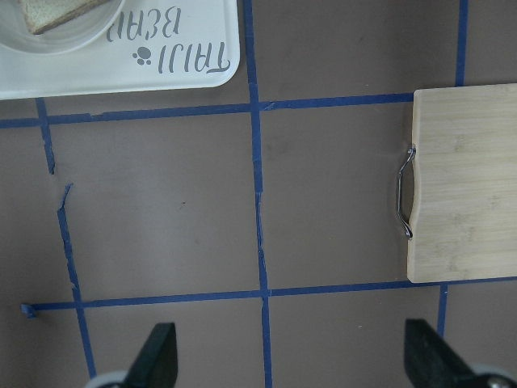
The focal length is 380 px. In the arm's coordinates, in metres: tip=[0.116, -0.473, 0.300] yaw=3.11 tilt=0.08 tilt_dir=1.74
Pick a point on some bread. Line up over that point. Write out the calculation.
Bread: pixel (44, 15)
Where the gripper would land: (266, 194)
Offset right in the image ≈ -0.227 m
Offset up in the image ≈ 0.203 m
Image right, in the arm's axes = (cos(yaw), sin(yaw)) = (cos(3.11), sin(3.11)) = (-1.000, 0.032)
Image up, in the arm's axes = (-sin(yaw), cos(yaw)) = (-0.032, -1.000)
Move = offset right · image right + offset up · image up = -0.227 · (-1.000, 0.032) + 0.203 · (-0.032, -1.000) = (0.221, -0.210) m
Goal = tip + move = (0.116, -0.473) + (0.221, -0.210) = (0.337, -0.683) m
Length of the move = √(0.221² + (-0.210)²) = 0.305 m
Lined up to begin with (within 0.02 m)? 0.305 ≥ 0.02, so no
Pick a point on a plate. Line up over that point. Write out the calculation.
Plate: pixel (73, 35)
Where the gripper would land: (266, 194)
Offset right in the image ≈ -0.208 m
Offset up in the image ≈ 0.187 m
Image right, in the arm's axes = (cos(yaw), sin(yaw)) = (cos(3.11), sin(3.11)) = (-1.000, 0.032)
Image up, in the arm's axes = (-sin(yaw), cos(yaw)) = (-0.032, -1.000)
Move = offset right · image right + offset up · image up = -0.208 · (-1.000, 0.032) + 0.187 · (-0.032, -1.000) = (0.202, -0.194) m
Goal = tip + move = (0.116, -0.473) + (0.202, -0.194) = (0.318, -0.667) m
Length of the move = √(0.202² + (-0.194)²) = 0.280 m
Lined up to begin with (within 0.02 m)? 0.280 ≥ 0.02, so no
